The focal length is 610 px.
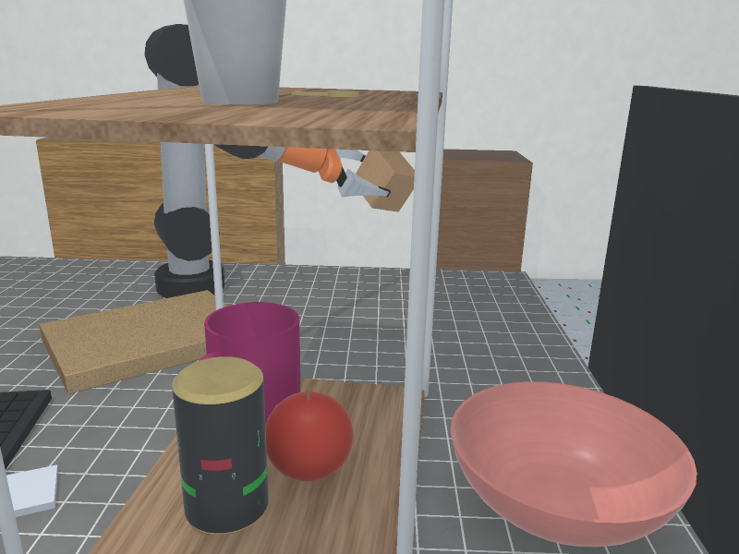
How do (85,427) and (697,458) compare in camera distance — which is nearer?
(85,427)

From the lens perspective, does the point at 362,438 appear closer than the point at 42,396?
Yes

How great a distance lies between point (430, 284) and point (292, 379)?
0.567ft

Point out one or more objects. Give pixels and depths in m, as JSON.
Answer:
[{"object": "bowl", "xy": [572, 463], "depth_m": 0.561}, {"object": "key", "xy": [329, 93], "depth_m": 0.465}, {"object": "can", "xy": [222, 443], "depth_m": 0.434}, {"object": "box", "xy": [127, 340], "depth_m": 0.742}]

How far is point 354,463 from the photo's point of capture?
0.551 metres

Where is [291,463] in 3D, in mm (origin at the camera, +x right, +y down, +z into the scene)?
(-63, 152, 494)

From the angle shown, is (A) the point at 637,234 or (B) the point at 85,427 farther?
(A) the point at 637,234

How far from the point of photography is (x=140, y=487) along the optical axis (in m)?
0.514

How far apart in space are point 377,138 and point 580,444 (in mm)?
428

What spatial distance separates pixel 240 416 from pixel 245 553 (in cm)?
10.5

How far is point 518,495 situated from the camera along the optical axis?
521 millimetres

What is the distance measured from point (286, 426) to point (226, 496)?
0.239 feet

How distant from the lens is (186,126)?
0.263 meters

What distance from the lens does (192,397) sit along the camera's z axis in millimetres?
424

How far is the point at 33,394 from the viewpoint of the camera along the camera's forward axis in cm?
63.2

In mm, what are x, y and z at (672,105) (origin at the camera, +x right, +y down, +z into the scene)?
(425, -240, 851)

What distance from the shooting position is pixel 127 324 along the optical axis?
78.5cm

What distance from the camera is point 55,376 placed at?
0.703 m
